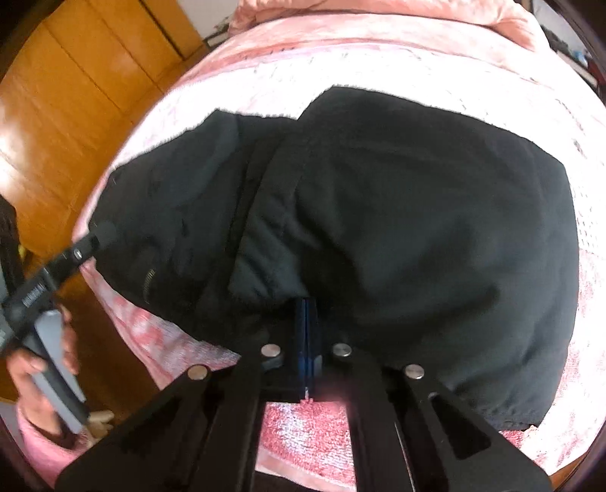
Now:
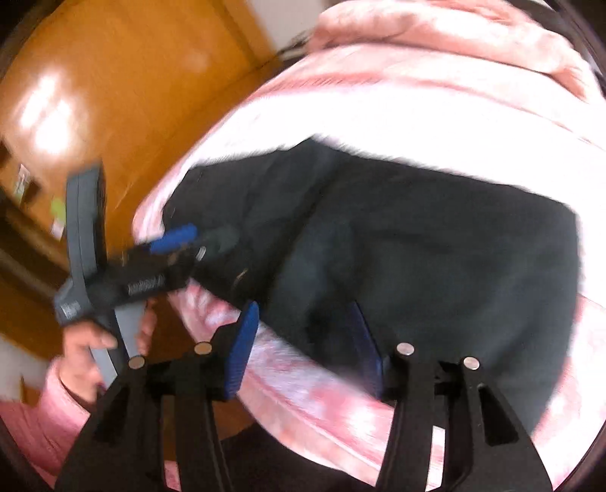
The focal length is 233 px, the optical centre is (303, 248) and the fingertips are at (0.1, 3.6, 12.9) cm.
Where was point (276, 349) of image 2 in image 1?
[196, 353]
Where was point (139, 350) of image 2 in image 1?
[69, 370]
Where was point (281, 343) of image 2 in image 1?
[201, 345]
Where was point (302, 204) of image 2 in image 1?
[207, 184]
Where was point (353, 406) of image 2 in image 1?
[283, 415]
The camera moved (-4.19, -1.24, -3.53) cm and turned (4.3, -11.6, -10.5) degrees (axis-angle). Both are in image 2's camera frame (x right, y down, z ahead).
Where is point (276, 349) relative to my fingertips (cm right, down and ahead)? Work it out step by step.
In image 1: (196, 353)
Lens distortion: too large to triangulate
Estimated depth ≈ 22.4 cm
Right of the camera ≈ -2.8 cm
Down from the camera ≈ 10.5 cm
Offset = (right, down, depth) - fingertips = (-2.8, 10.5, 22.4) - (0.1, 3.6, 12.9) = (-2.9, 6.9, 9.5) cm
Would the fingertips close on that exact spot? no
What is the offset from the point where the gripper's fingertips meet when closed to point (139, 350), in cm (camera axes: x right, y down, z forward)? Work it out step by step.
In image 1: (69, 370)
Lens distortion: too large to triangulate
Estimated depth ≈ 14.0 cm
Right of the camera ≈ -13.2 cm
Down from the camera ≈ 8.3 cm
Offset = (right, down, depth) - fingertips = (-13.2, 8.3, 14.0) - (0.1, 3.6, 12.9) = (-13.3, 4.7, 1.1) cm
Would the fingertips close on that exact spot? no
